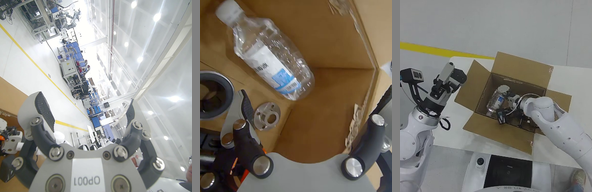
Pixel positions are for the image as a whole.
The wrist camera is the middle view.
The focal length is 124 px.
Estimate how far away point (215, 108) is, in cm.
18.8
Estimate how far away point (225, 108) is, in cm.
19.2
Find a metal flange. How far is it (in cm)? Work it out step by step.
Location: (267, 116)
Edges: (267, 102), (267, 130)
Span in the image = 130 - 102 = 28 px
Real span ~ 5.2 cm
Depth = focal length * real span / span in the image = 124 * 5.2 / 28 = 23.0 cm
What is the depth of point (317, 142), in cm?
20.5
